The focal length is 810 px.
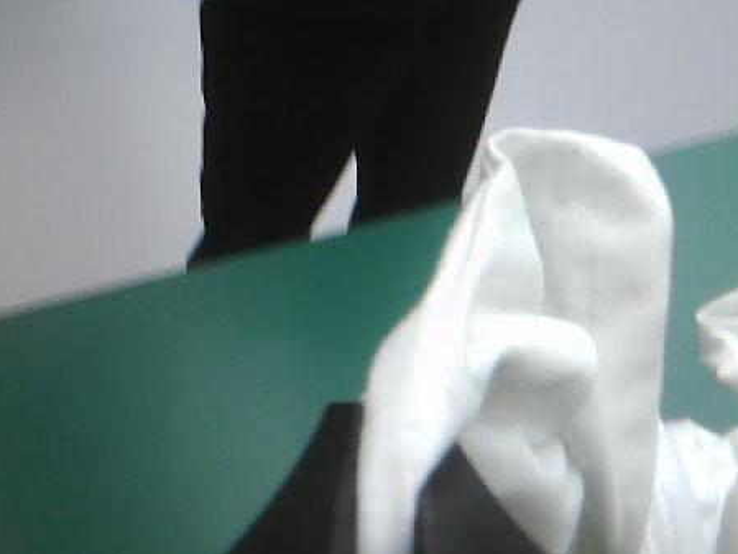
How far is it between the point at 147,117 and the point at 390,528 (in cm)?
228.9

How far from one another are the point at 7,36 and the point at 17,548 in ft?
7.513

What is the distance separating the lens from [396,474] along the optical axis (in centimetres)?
9.7

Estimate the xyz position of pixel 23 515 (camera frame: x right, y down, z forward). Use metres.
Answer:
(-0.243, 0.168, 0.589)

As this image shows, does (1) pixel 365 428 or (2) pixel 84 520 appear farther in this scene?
(2) pixel 84 520

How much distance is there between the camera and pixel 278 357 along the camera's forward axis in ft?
2.226

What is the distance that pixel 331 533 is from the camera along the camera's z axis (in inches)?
3.24

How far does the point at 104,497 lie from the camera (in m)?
0.597

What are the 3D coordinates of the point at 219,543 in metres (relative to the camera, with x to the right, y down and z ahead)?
(-0.103, 0.184, 0.574)

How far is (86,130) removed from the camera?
86.69 inches

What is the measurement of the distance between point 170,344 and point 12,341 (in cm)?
13.0

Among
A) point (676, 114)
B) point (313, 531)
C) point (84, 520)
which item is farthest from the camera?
point (676, 114)

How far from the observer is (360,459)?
9.9 cm

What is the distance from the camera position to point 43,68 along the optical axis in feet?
7.824

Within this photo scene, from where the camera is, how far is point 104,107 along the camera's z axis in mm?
2273

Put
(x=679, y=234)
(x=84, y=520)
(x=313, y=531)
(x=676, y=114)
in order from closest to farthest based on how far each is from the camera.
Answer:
(x=313, y=531) → (x=84, y=520) → (x=679, y=234) → (x=676, y=114)

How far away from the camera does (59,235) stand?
1.941 m

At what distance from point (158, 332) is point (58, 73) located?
1939 mm

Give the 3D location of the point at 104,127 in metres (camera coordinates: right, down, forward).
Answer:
(-0.718, -0.408, 2.214)

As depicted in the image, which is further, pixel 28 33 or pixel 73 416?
pixel 28 33

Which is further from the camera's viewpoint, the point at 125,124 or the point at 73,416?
the point at 125,124

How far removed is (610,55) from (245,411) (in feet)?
6.477

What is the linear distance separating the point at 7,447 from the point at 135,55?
2.028 meters
